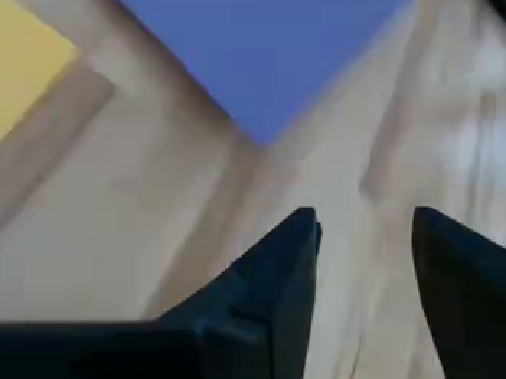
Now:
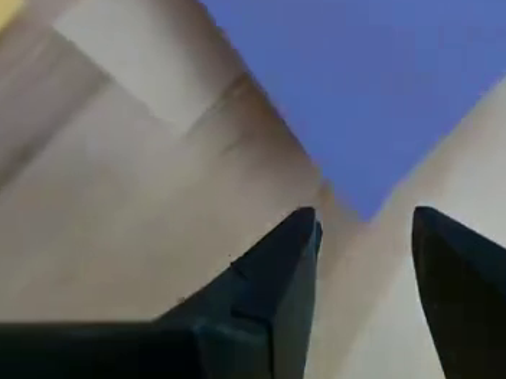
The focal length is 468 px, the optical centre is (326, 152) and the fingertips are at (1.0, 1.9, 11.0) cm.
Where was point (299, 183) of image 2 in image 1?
[224, 137]
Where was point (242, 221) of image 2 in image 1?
[195, 160]
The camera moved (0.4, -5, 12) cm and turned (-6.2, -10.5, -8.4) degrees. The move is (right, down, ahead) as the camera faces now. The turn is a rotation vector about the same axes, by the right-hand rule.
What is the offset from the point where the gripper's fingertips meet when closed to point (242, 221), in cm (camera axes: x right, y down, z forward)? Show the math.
In image 1: (195, 160)
Lens distortion: small
Corrected for the turn = (195, 160) rotated by (6.2, 10.5, 8.4) degrees = (287, 97)
Disparity in y = 97 - 221 = -124 px
Pixels from centre = 97 - 152 = -55 px
Depth = (focal length · move down - pixels from centre · move ahead) / disparity = (468 · (-5) - (-55) · 12) / (-124) = (-2340 - (-660)) / (-124) = -1680 / (-124) = 13.5 cm
Right of the camera = (x - centre x) · depth / focal length = (242 - 326) · 13.5 / 468 = -2.4 cm
Down from the camera = (y - centre y) · depth / focal length = (221 - 152) · 13.5 / 468 = 2.0 cm
Offset = (right, down, depth) - fingertips = (-2.4, 2.0, 13.5) - (1.0, 1.9, 11.0) = (-3.4, 0.1, 2.5) cm
If I closed now, would that point be between the fingertips? no
